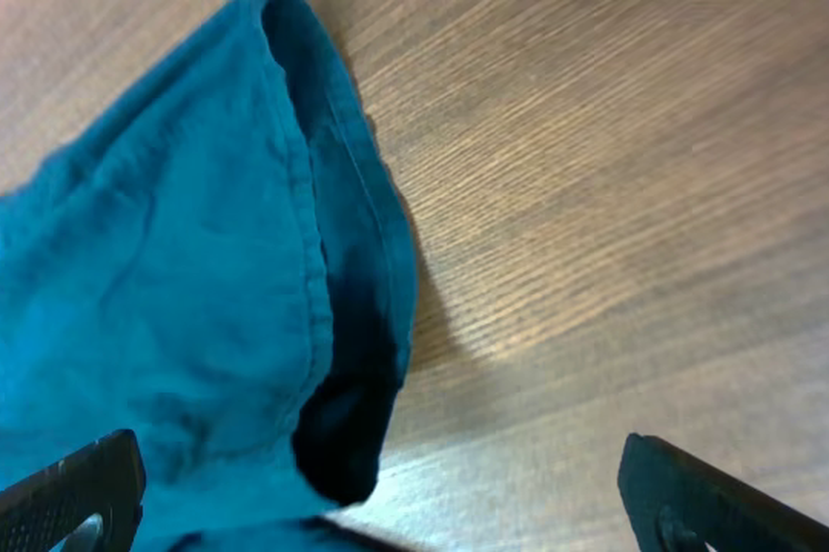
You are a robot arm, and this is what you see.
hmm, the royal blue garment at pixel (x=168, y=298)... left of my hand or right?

left

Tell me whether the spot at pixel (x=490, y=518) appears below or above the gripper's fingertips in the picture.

below

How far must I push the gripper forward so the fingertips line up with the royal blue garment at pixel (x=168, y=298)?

around 16.1 centimetres

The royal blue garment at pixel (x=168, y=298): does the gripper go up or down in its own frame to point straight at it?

down

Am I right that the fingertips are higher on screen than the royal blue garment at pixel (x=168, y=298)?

no

